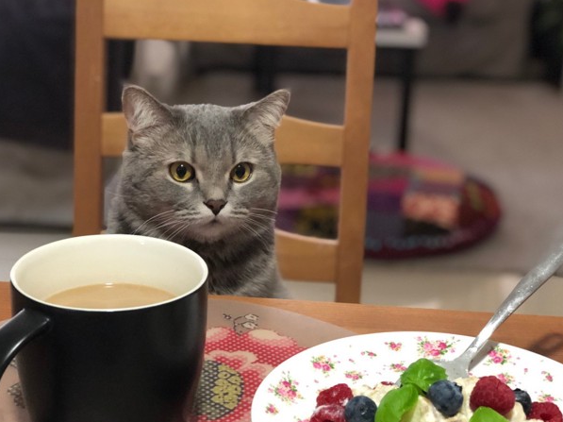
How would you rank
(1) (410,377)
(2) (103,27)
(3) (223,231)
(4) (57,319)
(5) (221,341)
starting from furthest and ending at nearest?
(2) (103,27) → (3) (223,231) → (5) (221,341) → (1) (410,377) → (4) (57,319)

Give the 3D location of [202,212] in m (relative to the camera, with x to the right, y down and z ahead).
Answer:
(-0.08, 0.00, 0.76)

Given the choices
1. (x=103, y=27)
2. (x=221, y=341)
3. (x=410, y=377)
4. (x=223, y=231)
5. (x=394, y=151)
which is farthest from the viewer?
(x=394, y=151)

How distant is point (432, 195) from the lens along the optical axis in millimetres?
2398

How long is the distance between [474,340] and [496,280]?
4.92 ft

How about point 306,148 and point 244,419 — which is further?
point 306,148

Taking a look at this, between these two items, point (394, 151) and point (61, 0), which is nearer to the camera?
point (61, 0)

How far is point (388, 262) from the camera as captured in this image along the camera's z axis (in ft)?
7.02

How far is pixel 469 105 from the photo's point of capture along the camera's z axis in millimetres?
2927

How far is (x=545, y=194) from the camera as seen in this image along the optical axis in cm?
258

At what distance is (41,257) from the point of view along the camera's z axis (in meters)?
0.51

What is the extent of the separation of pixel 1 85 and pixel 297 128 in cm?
105

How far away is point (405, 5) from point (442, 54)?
0.31 meters

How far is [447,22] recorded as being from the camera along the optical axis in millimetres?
2759

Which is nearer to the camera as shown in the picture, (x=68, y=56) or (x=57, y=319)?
(x=57, y=319)

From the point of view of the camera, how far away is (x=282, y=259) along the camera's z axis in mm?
970

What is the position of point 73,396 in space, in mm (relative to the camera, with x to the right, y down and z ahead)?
(-116, 103, 441)

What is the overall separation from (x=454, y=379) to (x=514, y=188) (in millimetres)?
2141

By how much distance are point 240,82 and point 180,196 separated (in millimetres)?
1100

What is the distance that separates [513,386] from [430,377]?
0.35ft

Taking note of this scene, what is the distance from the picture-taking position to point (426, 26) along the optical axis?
2712 millimetres

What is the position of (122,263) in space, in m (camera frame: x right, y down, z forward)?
(-0.11, 0.04, 0.54)

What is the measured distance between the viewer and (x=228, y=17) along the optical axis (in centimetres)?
97
